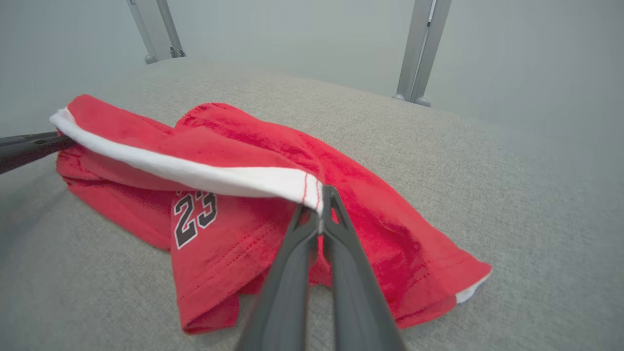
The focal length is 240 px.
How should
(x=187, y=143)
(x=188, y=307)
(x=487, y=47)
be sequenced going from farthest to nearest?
(x=487, y=47) → (x=187, y=143) → (x=188, y=307)

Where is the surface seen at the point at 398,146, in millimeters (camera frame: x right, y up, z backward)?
(93, 30, -260)

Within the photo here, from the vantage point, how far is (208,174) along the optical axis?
0.132 m

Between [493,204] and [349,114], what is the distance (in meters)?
0.187

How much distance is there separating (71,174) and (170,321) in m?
0.176

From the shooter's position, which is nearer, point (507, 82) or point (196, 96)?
point (196, 96)

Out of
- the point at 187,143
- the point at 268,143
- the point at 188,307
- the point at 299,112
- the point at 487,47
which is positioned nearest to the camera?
the point at 188,307

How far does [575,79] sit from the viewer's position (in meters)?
0.455

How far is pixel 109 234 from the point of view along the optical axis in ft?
0.642

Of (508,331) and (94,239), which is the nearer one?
(508,331)

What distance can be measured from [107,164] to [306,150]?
0.168 meters

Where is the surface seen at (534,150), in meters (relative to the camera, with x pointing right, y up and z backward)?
(0.251, 0.028, -0.265)

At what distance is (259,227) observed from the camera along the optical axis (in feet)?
0.430

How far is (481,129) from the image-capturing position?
0.304 m

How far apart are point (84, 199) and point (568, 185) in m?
0.456

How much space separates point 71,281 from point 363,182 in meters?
0.238

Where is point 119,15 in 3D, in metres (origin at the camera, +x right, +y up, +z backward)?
(-0.716, 0.592, -0.849)

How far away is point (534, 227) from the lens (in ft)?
0.604

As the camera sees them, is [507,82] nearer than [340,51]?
Yes

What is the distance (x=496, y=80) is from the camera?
53.6cm

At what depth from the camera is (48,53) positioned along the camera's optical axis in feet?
2.352

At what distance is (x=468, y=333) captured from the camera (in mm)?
135

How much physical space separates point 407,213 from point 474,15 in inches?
22.01
